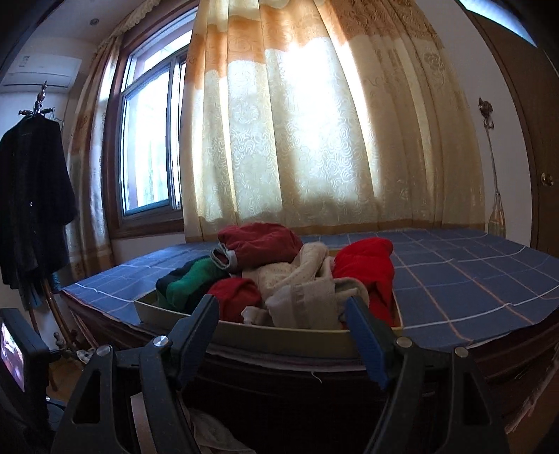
(1) How far off is the yellow curtain at (296,138) from the point at (238,177)? Reply in plain English.
Solution: The distance separating the point at (238,177) and the yellow curtain at (296,138) is roughly 0.248 m.
(2) What's the range from the camera to the point at (238,177)? Reply in plain English.
Solution: The depth of the point at (238,177) is 0.752 m.
(3) From the camera's viewpoint, is the point at (126,288) closer in than the point at (299,107)?
Solution: yes
(4) What's the distance between the point at (299,107) and the point at (118,153)? Reply in plain English.
Solution: The segment joining the point at (299,107) and the point at (118,153) has a length of 1.286 m.
